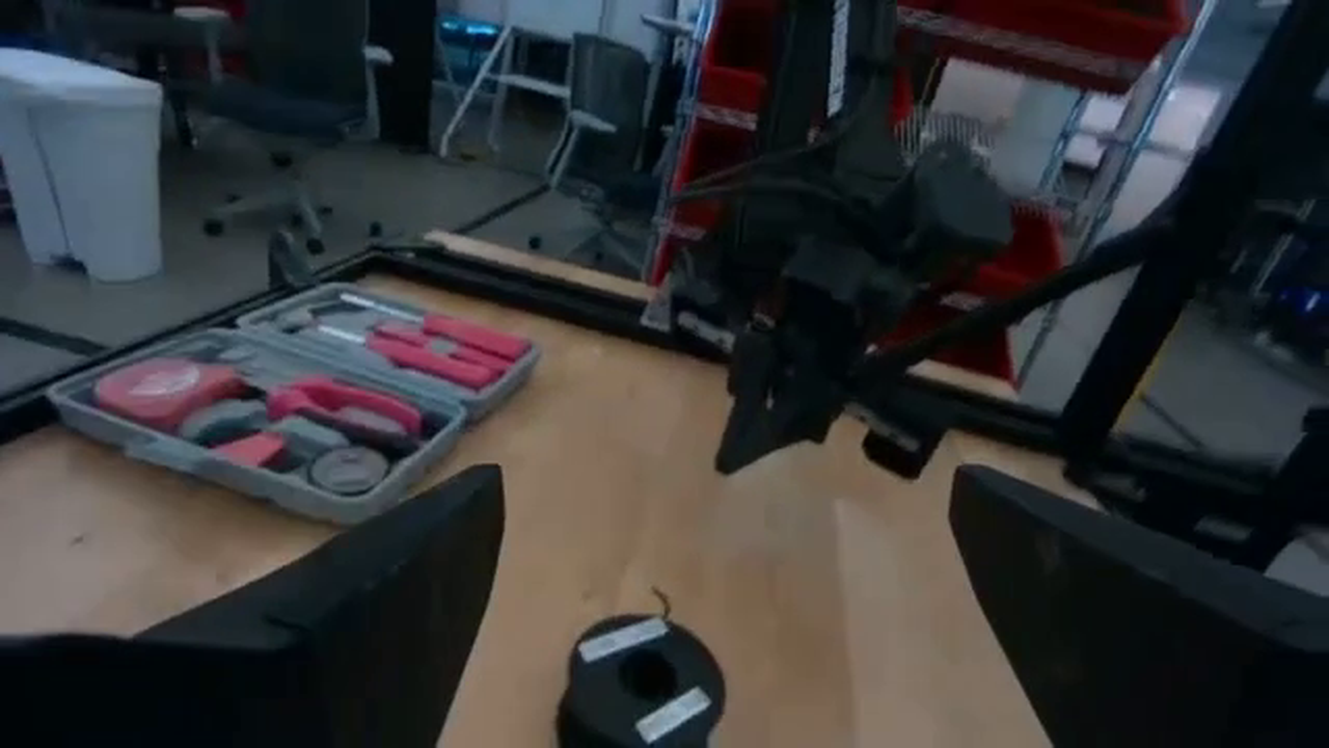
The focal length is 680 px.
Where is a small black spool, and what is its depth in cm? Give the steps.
Pixel: (626, 684)
Opposite edges: (570, 681), (723, 681)
Apparent span = 723 − 570 = 153 px
True span ≈ 6.6 cm
Distance from the camera = focal length × true span ÷ apparent span = 680 × 6.6 ÷ 153 = 29.3 cm
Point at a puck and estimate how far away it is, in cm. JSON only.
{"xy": [347, 468], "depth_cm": 38.1}
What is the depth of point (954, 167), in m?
0.39
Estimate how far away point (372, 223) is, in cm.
283.6
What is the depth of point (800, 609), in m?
0.39
